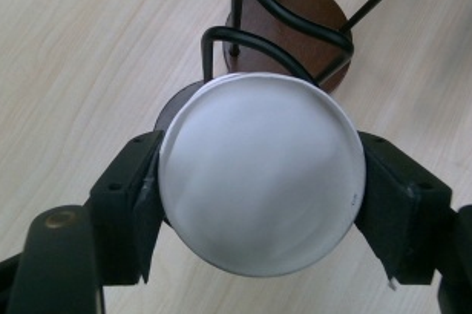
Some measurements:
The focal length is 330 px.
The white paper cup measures 5.2 cm across.
